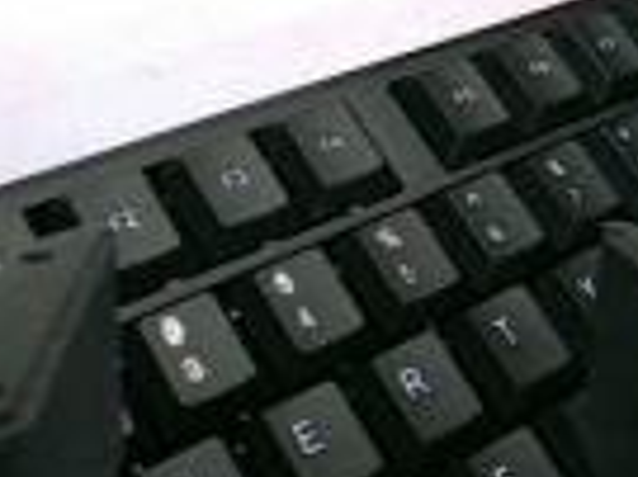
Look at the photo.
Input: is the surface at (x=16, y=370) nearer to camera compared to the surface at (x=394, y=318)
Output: Yes
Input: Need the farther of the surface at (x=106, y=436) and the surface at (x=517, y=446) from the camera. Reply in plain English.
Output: Probably the surface at (x=517, y=446).
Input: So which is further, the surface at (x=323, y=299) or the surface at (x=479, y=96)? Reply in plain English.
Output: The surface at (x=479, y=96), by depth.
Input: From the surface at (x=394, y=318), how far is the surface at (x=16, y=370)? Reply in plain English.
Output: Looks like 0.085 metres.
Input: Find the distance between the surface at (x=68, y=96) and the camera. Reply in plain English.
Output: About 0.179 metres from the camera.
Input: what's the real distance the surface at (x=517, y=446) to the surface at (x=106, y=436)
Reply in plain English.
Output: Best guess: 0.072 metres.
